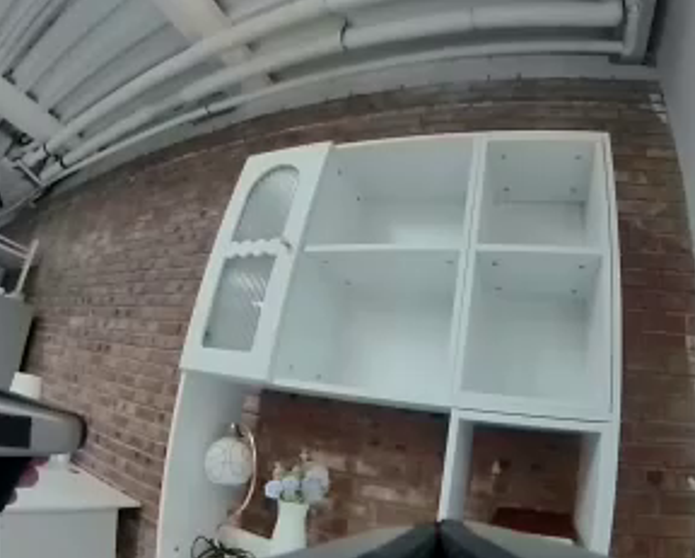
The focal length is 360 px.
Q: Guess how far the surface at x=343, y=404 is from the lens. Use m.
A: 1.05 metres
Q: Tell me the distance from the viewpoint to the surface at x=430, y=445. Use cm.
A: 88 centimetres
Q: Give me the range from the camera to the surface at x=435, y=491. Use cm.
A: 82 centimetres
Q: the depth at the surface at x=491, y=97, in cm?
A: 135 centimetres
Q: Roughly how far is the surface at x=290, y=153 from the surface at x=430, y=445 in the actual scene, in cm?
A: 92 centimetres
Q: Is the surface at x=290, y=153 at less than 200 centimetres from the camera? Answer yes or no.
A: Yes
